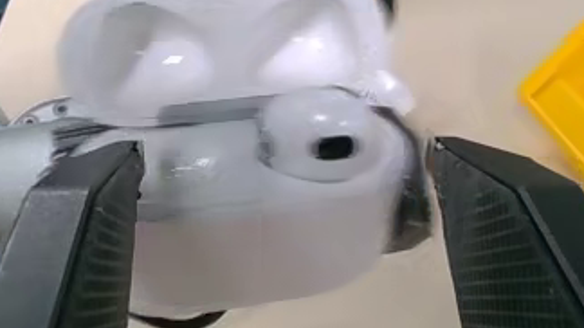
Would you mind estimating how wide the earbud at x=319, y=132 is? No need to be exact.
It's about 23 mm across.

